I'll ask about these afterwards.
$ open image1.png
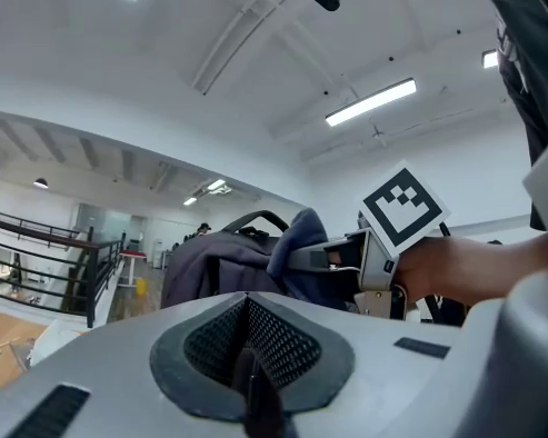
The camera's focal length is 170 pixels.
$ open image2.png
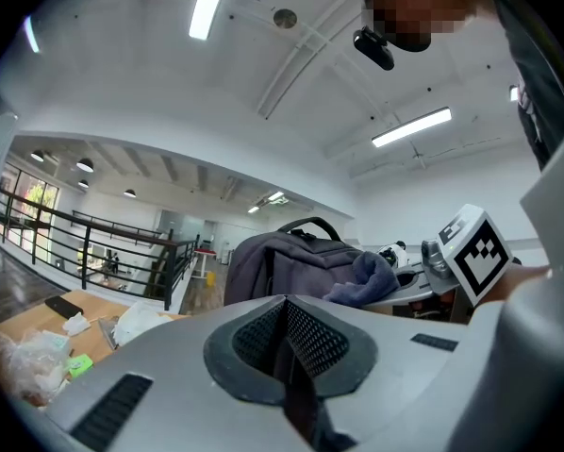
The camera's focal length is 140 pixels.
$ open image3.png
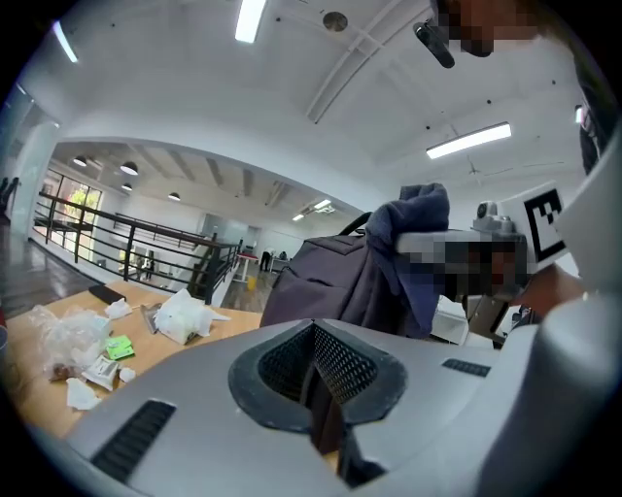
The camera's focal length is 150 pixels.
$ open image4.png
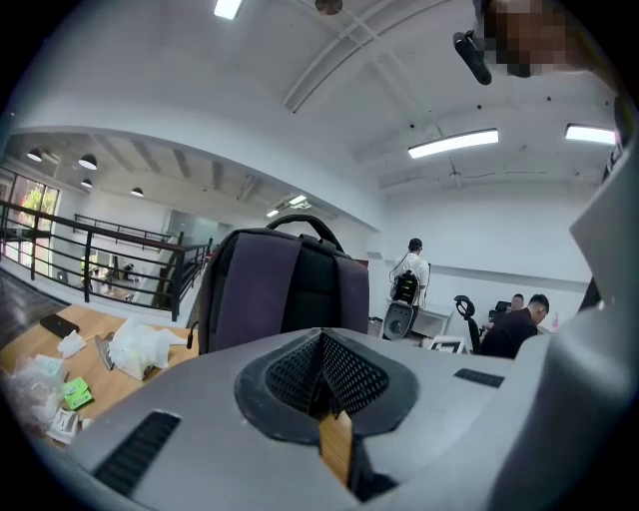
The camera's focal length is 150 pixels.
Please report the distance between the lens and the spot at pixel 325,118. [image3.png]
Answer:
About 6.7 feet
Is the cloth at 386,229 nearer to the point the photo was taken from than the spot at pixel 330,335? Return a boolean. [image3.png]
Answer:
False
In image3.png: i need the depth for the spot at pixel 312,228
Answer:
About 17.6 feet
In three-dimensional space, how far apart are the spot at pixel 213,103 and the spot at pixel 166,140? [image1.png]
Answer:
About 3.5 feet
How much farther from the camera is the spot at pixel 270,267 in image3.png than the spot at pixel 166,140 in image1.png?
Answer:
12.5 feet
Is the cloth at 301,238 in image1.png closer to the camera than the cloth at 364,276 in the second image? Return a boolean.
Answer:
False
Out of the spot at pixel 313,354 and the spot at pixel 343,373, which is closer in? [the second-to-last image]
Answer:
The spot at pixel 343,373
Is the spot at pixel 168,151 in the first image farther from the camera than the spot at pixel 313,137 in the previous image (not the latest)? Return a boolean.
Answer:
False
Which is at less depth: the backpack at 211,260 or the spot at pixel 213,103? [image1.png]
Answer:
The backpack at 211,260
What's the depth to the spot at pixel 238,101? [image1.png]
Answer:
About 7.7 feet
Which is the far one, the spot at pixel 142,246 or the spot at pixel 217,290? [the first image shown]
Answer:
The spot at pixel 142,246
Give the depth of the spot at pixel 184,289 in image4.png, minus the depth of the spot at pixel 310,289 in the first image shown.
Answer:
5.8 feet
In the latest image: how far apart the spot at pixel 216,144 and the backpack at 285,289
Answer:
About 7.3 feet
